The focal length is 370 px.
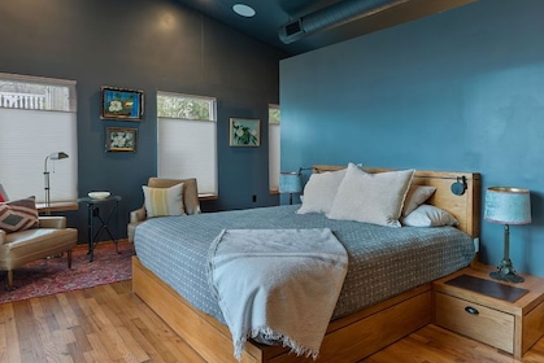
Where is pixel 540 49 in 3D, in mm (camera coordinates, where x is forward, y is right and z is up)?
(2556, 2068, 1014)

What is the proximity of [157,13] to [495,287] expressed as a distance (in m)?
5.63

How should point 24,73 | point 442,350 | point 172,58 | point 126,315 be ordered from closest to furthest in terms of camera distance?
point 442,350
point 126,315
point 24,73
point 172,58

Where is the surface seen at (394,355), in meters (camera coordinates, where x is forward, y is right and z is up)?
(2.28, 0.77, -1.09)

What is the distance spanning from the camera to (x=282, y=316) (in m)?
1.77

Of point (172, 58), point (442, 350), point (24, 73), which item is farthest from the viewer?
point (172, 58)

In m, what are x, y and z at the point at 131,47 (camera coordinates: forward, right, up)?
(5.49, -1.98, 1.94)

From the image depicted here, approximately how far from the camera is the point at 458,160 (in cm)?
313

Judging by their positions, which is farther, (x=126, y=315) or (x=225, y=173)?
(x=225, y=173)

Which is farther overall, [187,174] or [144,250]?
[187,174]

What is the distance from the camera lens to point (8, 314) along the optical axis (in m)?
3.20

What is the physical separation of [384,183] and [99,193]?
3561 mm

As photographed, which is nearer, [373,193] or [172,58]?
[373,193]

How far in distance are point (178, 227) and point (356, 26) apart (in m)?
3.68

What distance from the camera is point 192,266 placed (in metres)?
2.31

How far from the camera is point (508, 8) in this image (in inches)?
107

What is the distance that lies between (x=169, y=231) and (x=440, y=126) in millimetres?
2523

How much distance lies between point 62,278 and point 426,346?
3532 mm

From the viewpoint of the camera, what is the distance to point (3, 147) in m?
4.82

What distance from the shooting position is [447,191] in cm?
313

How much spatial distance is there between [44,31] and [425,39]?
15.1 ft

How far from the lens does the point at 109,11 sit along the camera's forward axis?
17.4ft

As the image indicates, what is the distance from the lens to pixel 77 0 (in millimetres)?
5100
